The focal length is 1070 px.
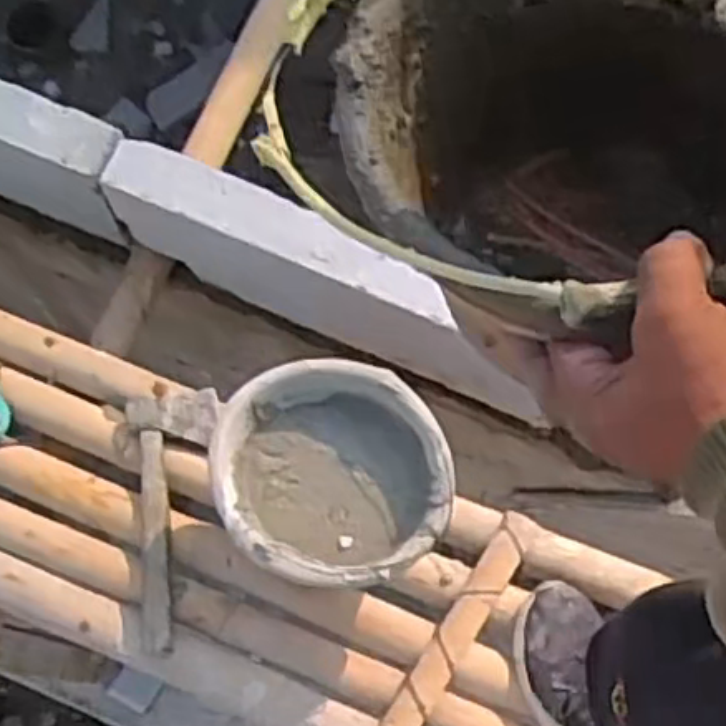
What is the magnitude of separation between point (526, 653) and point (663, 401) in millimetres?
880

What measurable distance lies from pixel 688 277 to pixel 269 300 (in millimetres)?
1076

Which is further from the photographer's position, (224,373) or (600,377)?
(224,373)

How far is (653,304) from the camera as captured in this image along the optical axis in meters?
0.401

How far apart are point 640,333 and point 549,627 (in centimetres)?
87.4

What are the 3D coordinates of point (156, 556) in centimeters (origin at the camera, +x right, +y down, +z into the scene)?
(-24.6, 23.1, 127.0)

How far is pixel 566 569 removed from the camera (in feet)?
4.245

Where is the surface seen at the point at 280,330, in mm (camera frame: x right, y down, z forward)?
(-116, -43, 1543)

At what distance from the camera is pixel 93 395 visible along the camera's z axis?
1376 mm

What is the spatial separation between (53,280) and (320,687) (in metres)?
0.824

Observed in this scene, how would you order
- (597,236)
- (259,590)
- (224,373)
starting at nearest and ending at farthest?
(597,236), (259,590), (224,373)

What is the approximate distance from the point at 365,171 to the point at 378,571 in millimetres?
702

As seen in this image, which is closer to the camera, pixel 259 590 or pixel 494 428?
pixel 259 590

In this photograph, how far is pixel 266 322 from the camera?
154.3 cm

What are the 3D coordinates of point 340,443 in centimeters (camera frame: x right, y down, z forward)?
(-2.5, 9.3, 122.5)

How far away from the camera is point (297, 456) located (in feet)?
4.007

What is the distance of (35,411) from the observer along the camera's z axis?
4.507ft

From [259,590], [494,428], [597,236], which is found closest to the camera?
[597,236]

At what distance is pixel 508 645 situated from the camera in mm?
1263

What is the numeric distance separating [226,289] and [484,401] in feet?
1.271

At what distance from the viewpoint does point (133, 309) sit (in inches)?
57.61

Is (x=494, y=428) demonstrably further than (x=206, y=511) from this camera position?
Yes

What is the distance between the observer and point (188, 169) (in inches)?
52.91
